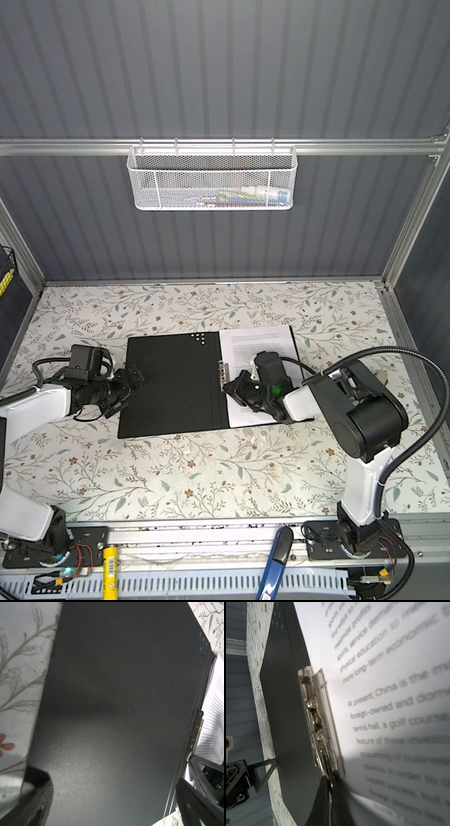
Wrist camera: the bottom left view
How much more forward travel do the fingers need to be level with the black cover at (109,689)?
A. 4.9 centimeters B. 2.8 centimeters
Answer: A
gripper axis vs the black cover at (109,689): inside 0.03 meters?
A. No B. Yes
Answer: A
